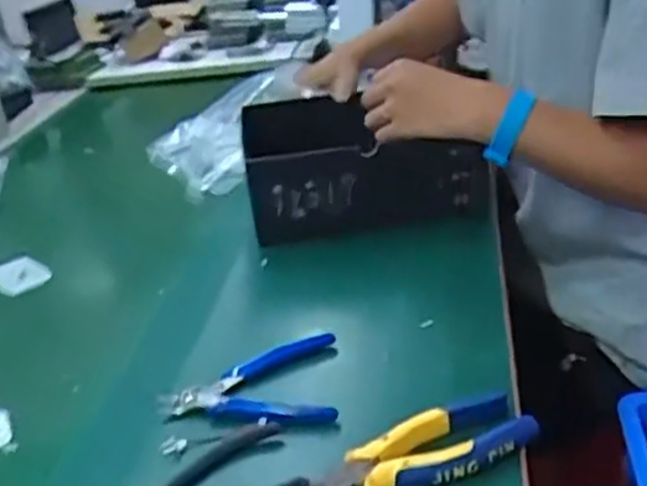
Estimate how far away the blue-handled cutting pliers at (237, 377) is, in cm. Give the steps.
Edges: (166, 419), (335, 409)
True size parallel to the image plane: about 12.3 cm
Apparent size = sqrt((335 - 166)^2 + (419 - 409)^2) = 169 px
Focal length: about 810 px
Depth = focal length * true size / apparent size = 810 * 12.3 / 169 = 59.0 cm
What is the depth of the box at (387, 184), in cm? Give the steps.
Edges: (247, 181), (482, 147)
True size parallel to the image plane: about 25.3 cm
Apparent size = sqrt((482 - 247)^2 + (181 - 147)^2) = 237 px
Depth = focal length * true size / apparent size = 810 * 25.3 / 237 = 86.5 cm
